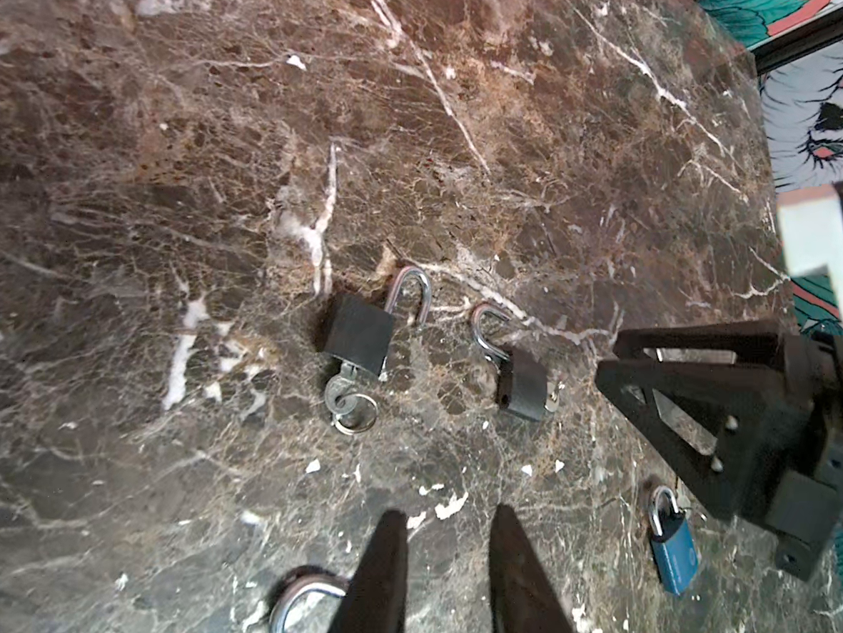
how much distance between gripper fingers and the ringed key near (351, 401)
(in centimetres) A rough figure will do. 13
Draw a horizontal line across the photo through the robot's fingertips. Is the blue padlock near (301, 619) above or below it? below
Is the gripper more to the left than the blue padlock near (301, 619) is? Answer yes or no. no
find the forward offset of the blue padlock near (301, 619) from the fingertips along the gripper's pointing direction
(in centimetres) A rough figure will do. 5
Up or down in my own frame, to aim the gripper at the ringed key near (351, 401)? down
